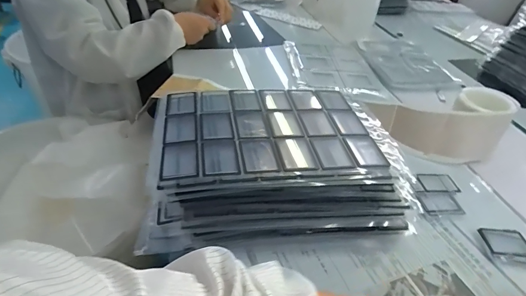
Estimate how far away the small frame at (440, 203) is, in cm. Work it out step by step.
Edge pixels: (416, 194), (464, 213)
True size ≈ 7.8 cm
Size in the image = √((464 - 416)² + (213 - 194)²) = 52 px
Focal length ≈ 340 px
Depth = focal length · true size / size in the image = 340 · 7.8 / 52 = 51.0 cm
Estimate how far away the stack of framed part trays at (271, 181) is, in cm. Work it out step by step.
Edge pixels: (139, 233), (409, 208)
True size ≈ 38.6 cm
Size in the image = √((409 - 139)² + (233 - 208)²) = 271 px
Depth = focal length · true size / size in the image = 340 · 38.6 / 271 = 48.4 cm
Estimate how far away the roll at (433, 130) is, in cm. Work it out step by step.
Edge pixels: (382, 126), (519, 104)
True size ≈ 24.7 cm
Size in the image = √((519 - 382)² + (126 - 104)²) = 139 px
Depth = focal length · true size / size in the image = 340 · 24.7 / 139 = 60.4 cm
